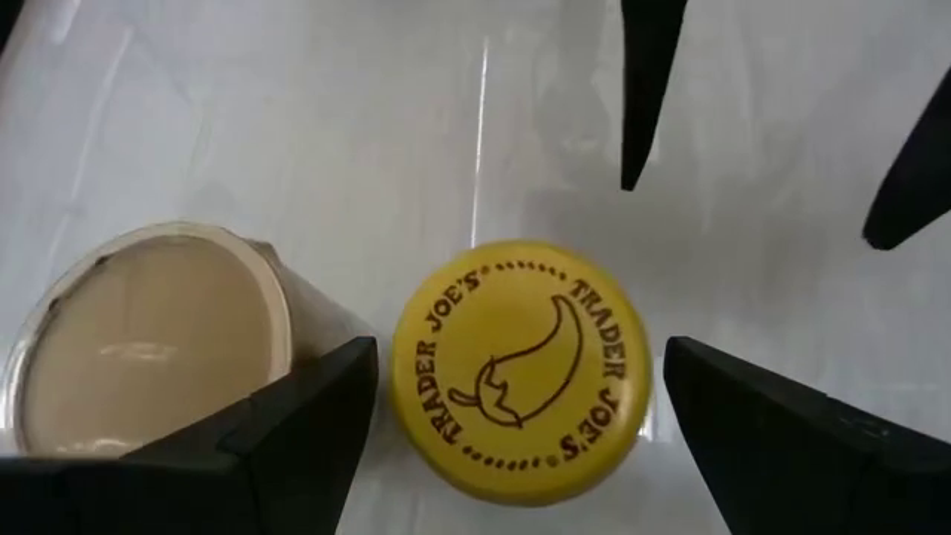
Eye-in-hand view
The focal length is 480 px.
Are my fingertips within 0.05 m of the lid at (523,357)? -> Yes
